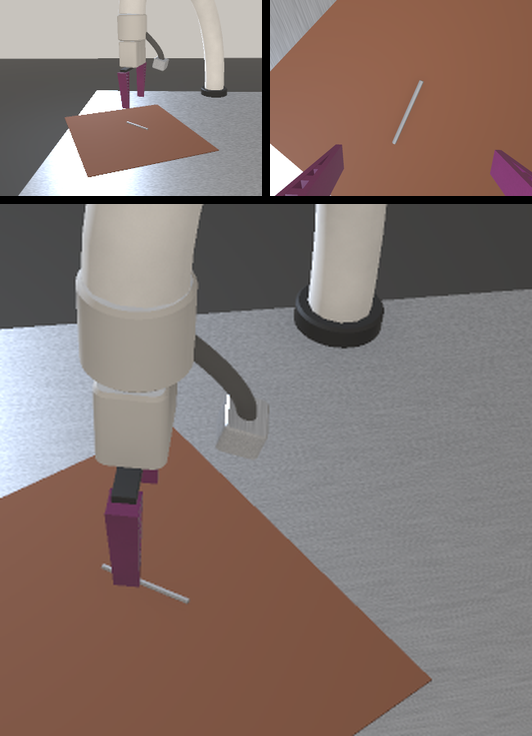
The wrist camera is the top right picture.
**Camera distance of point (470,168) (millimetres)?**
184 millimetres

**Camera distance of point (371,107) (millimetres)?**
167 millimetres

**Find the distance between point (301,23) and the camera. Report lengths in millimetres.**
149 millimetres

**what is distance between point (280,149) and point (301,23)
Report lengths in millimetres.**
142 millimetres

